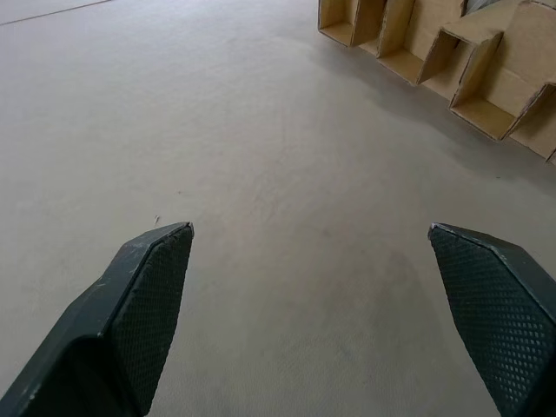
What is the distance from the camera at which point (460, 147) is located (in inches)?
5.97

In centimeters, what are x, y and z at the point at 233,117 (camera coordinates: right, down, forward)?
(-2.1, -4.5, 16.0)

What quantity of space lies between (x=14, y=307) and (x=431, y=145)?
0.546 ft

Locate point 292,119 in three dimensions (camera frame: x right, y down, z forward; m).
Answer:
(0.007, -0.044, 0.160)

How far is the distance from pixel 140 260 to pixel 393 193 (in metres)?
0.099

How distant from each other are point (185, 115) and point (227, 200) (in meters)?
0.055

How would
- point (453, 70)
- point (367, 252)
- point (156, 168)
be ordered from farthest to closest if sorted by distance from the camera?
1. point (453, 70)
2. point (156, 168)
3. point (367, 252)

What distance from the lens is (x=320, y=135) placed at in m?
0.154

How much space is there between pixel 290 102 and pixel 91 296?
0.133 m

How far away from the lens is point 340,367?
0.096m

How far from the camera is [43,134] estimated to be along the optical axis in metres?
0.148

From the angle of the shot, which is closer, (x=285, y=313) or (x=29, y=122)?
(x=285, y=313)

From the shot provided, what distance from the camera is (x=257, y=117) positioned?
160mm

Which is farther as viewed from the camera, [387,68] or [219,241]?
[387,68]

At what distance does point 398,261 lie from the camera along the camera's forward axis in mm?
115

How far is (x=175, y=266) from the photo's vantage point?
8.7cm

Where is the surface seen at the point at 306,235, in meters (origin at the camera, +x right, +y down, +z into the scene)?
(0.010, 0.008, 0.122)

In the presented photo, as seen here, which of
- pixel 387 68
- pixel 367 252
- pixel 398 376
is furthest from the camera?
pixel 387 68

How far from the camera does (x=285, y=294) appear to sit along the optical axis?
0.108 meters

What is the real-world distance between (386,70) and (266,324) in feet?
0.501

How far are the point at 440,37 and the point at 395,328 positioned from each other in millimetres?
125

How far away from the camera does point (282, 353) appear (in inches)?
3.85
